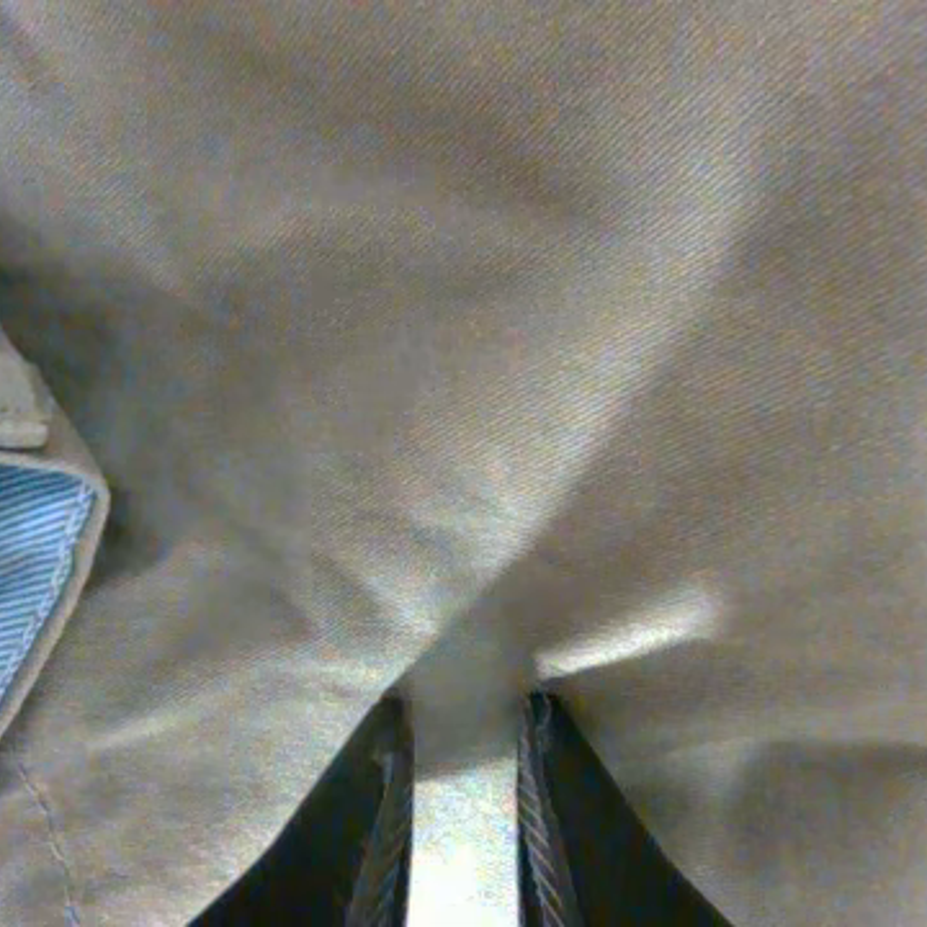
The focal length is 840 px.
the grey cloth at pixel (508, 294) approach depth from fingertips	0.9 centimetres
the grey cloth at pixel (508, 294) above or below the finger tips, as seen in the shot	above
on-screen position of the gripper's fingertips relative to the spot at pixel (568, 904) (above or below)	above
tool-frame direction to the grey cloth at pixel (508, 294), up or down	up
